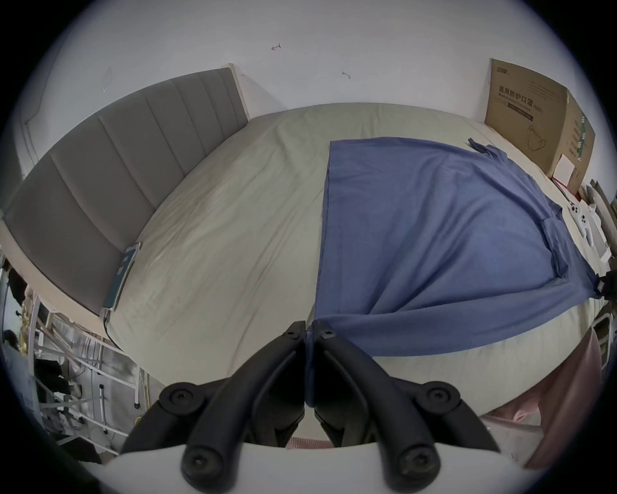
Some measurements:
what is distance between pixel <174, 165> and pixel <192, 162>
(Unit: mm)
82 mm
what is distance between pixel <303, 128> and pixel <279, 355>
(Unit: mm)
614 mm
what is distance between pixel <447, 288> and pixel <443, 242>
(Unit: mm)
63 mm
